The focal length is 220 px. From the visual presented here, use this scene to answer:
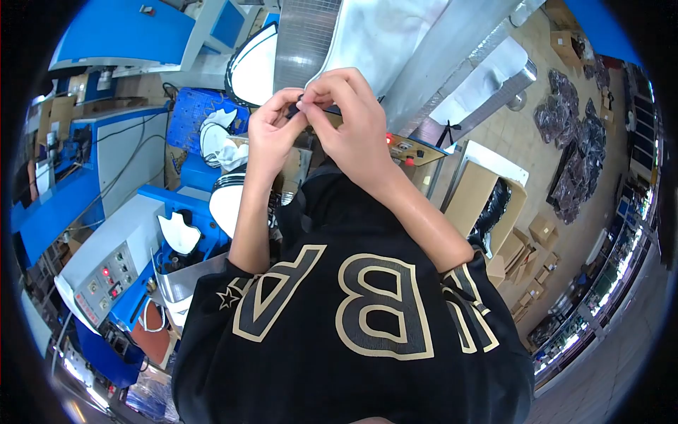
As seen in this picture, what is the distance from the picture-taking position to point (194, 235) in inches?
28.49

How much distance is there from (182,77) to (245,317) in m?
1.69

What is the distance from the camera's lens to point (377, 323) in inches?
7.87

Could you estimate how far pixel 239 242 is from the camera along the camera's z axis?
12.69 inches

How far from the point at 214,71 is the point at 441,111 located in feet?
4.33

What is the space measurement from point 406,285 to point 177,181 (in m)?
2.05

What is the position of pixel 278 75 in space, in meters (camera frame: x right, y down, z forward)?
(-0.138, -0.301, 0.375)

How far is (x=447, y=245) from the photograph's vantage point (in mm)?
304

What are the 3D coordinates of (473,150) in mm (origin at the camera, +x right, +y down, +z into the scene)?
(636, -325, 888)

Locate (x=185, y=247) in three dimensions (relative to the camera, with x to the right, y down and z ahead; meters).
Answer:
(-0.657, 0.127, 0.725)

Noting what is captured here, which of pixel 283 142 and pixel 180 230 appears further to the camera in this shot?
pixel 180 230

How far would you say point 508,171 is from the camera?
0.94 m

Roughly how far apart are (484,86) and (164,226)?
1.11 meters

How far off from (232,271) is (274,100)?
0.27 metres

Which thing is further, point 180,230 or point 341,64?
point 180,230

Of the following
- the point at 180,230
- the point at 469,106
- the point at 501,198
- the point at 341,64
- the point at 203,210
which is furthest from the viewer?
the point at 203,210

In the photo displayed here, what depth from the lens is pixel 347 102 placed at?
0.18 m

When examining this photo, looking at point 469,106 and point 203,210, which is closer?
point 469,106

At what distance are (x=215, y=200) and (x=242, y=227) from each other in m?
0.34

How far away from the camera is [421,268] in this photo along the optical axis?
11.49 inches

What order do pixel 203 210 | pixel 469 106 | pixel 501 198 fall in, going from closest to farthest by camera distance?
pixel 469 106
pixel 501 198
pixel 203 210

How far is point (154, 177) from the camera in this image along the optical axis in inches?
50.82

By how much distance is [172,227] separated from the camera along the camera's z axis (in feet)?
2.20
